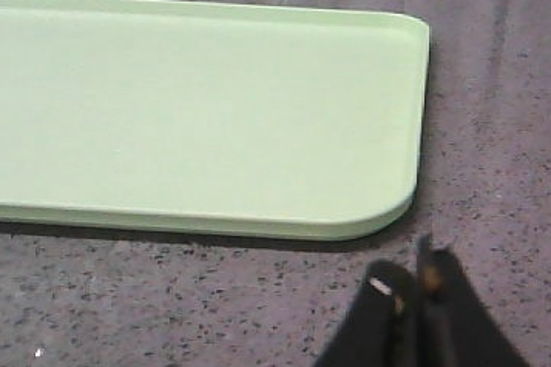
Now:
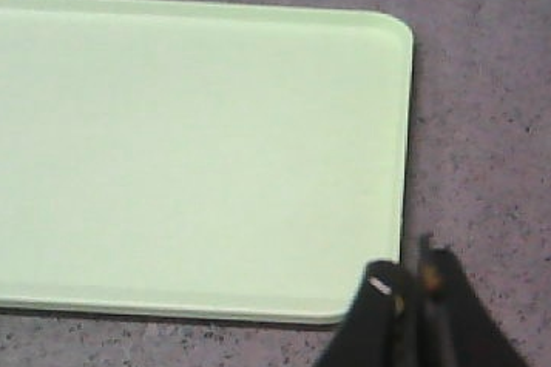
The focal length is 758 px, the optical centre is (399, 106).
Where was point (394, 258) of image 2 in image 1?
[410, 186]
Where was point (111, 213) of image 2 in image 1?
[90, 150]
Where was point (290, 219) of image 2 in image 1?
[292, 161]
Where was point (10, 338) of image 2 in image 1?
out of view
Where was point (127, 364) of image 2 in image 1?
[87, 275]
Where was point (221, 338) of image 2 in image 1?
[203, 255]
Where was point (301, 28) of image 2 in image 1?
[312, 29]
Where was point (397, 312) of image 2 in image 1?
on the gripper
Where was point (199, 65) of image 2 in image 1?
[203, 50]
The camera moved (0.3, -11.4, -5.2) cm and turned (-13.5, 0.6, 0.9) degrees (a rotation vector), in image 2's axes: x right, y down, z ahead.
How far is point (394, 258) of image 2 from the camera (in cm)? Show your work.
Match in image 1: (410, 186)
Lens distortion: small
Without the rotation = (410, 186) rotated by (13.5, -0.6, -0.9) degrees = (402, 6)
Shift in y = 6 - 258 = -252 px
Pixels from centre = 6 - 106 = -100 px
Depth = (focal length × move down - pixels from centre × move ahead) / shift = (758 × (-11.4) - (-100) × (-5.2)) / (-252) = (-8641.2 - 520) / (-252) = -9161.2 / (-252) = 36.4 cm
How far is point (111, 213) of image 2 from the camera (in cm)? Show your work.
Match in image 1: (90, 150)
Lens distortion: small
Without the rotation = (90, 150) rotated by (13.5, -0.6, -0.9) degrees = (76, -25)
Shift in y = -25 - 213 = -238 px
Pixels from centre = -25 - 106 = -131 px
Depth = (focal length × move down - pixels from centre × move ahead) / shift = (758 × (-11.4) - (-131) × (-5.2)) / (-238) = (-8641.2 - 681.2) / (-238) = -9322.4 / (-238) = 39.2 cm
